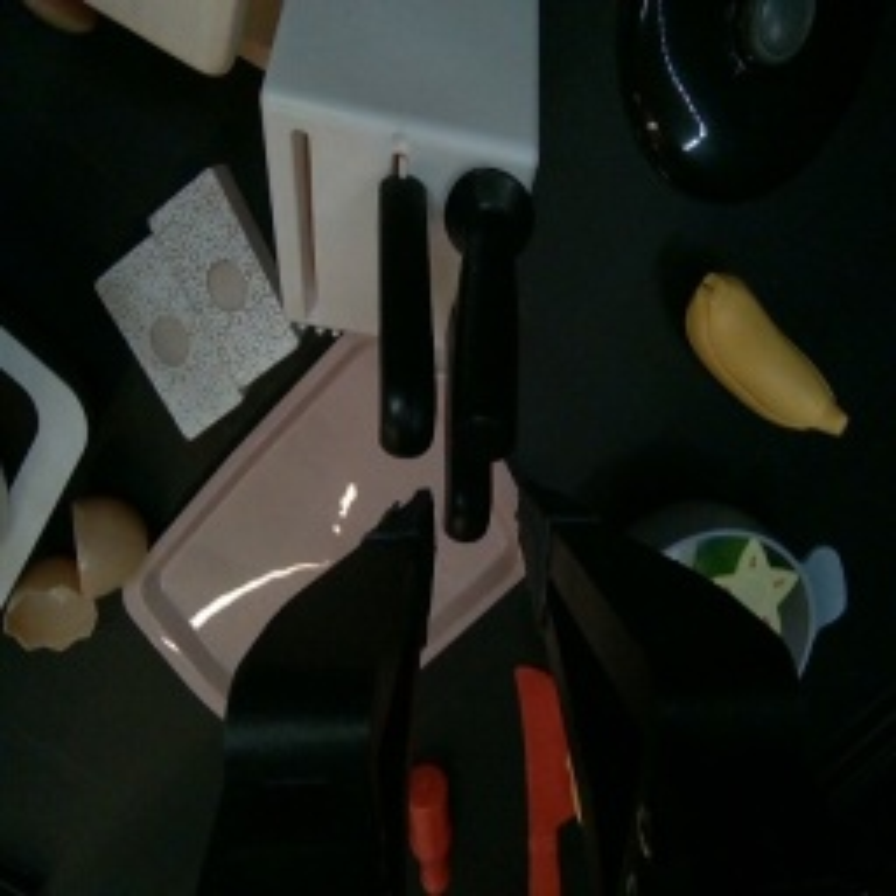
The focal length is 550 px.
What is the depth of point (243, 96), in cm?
25.6
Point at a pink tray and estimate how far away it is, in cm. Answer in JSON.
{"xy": [313, 481], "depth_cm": 31.8}
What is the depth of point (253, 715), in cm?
7.2
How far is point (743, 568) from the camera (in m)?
0.286
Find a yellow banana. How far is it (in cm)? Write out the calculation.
Location: (729, 330)
Edges: (697, 293), (814, 428)
Size in pixels = √((814 - 697)² + (428 - 293)²) = 179 px
Actual size ≈ 8.2 cm
Depth = focal length × actual size / size in pixels = 550 × 8.2 / 179 = 25.2 cm
